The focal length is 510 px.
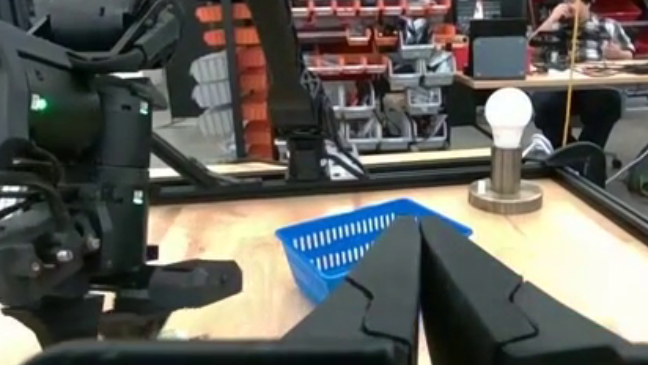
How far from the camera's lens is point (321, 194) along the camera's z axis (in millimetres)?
735

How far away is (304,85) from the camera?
2.195 feet

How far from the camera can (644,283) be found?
0.452m

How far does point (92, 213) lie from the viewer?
0.302 metres

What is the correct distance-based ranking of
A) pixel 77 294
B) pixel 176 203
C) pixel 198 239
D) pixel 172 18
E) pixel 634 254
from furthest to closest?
pixel 176 203 → pixel 198 239 → pixel 634 254 → pixel 172 18 → pixel 77 294

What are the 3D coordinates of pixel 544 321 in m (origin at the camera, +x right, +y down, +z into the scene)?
(0.027, 0.017, 0.061)

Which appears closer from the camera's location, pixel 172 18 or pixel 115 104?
pixel 115 104

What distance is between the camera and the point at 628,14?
3.442 m

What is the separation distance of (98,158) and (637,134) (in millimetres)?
3579

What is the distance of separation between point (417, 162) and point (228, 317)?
1.445 feet

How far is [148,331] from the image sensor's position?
0.321 m

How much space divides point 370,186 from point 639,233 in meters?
0.349

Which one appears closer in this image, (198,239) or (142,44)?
(142,44)

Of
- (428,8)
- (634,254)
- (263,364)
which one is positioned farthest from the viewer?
(428,8)

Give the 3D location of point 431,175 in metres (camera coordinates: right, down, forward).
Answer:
(0.161, -0.011, 0.744)

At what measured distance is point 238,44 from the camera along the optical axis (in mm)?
2524

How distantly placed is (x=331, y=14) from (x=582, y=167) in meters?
1.646

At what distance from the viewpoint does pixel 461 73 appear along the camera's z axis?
2208 mm

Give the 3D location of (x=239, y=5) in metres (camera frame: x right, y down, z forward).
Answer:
(-0.408, -0.867, 2.467)

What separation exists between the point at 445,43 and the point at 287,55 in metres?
1.751

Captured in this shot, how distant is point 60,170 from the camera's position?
289 millimetres

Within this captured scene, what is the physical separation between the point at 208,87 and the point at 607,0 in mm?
2916
